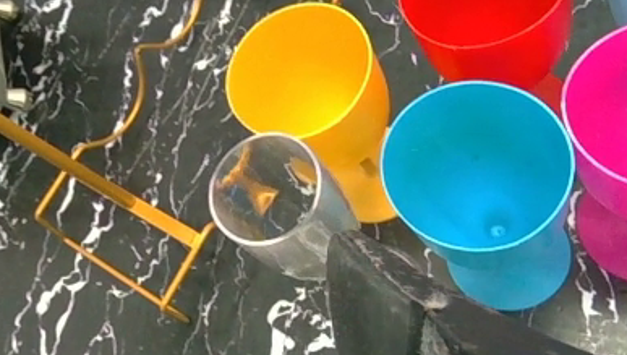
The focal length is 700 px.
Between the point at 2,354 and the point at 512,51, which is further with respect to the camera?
the point at 2,354

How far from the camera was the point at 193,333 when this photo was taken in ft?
1.735

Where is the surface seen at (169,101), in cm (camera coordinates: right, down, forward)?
(-13.0, -6.8, 61.6)

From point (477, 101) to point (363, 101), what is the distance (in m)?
0.055

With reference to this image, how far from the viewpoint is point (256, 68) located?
414mm

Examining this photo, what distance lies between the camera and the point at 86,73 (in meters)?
0.660

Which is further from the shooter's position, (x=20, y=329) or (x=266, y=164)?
(x=20, y=329)

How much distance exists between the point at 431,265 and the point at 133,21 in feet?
1.213

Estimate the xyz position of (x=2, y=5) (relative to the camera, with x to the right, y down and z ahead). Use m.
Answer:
(-0.332, -0.184, 0.705)

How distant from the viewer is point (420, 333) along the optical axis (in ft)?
0.314

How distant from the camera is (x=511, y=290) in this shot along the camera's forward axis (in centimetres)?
43.5

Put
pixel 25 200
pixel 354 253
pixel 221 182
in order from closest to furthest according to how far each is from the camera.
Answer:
pixel 354 253, pixel 221 182, pixel 25 200

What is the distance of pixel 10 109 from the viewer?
2.212ft

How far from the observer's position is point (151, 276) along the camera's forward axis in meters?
0.558

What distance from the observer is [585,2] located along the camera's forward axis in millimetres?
531

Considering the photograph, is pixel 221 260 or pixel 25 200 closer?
pixel 221 260

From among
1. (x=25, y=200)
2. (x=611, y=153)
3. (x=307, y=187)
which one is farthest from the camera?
(x=25, y=200)

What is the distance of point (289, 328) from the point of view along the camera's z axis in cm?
50.9

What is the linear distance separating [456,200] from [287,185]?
11.6cm

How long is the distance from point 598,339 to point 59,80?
1.675 ft

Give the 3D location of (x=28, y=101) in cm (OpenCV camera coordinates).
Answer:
(-28.2, -7.5, 65.9)

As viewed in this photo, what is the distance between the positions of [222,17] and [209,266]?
0.231m
